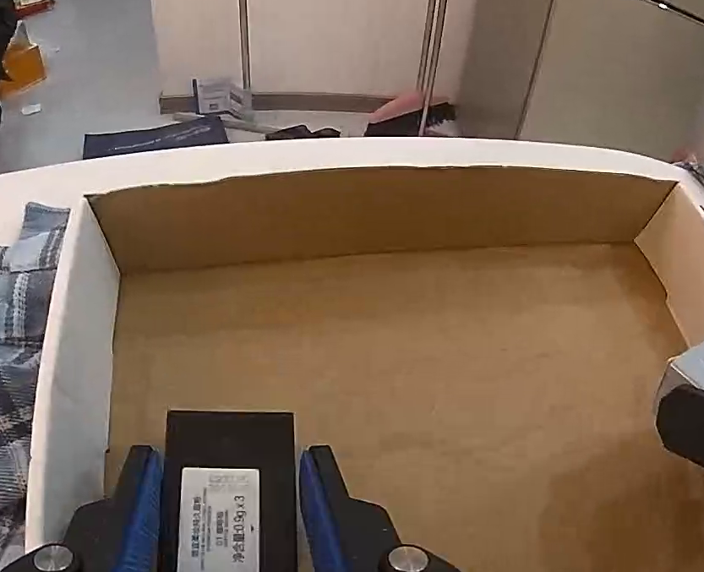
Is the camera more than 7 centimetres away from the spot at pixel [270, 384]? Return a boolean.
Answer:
true
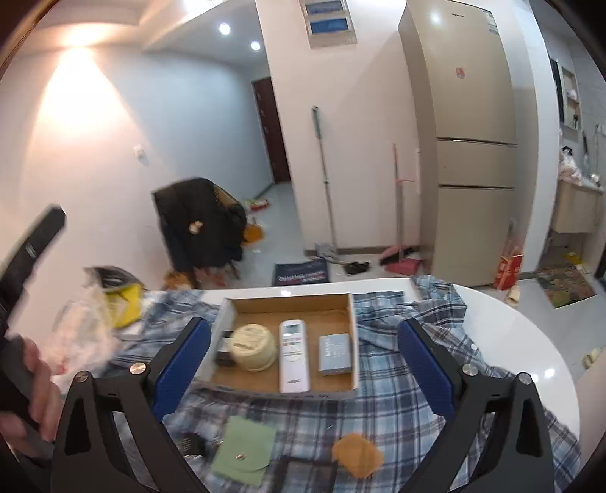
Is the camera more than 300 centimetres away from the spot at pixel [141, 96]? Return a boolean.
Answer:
false
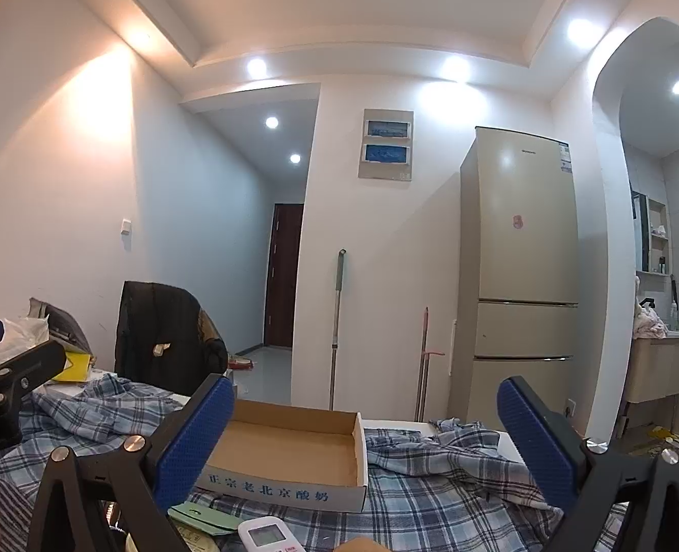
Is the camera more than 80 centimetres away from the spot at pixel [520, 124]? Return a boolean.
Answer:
true
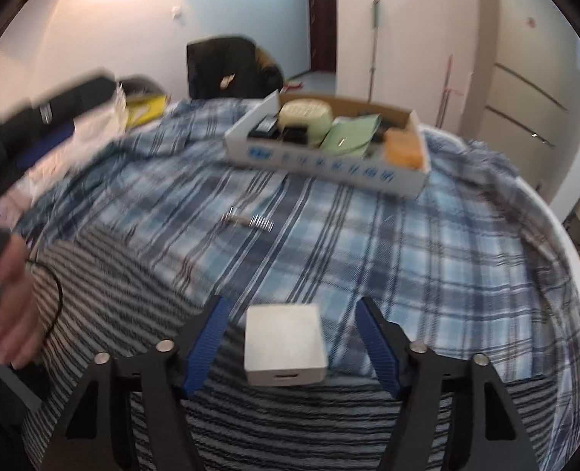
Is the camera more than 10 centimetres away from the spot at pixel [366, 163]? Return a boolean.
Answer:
true
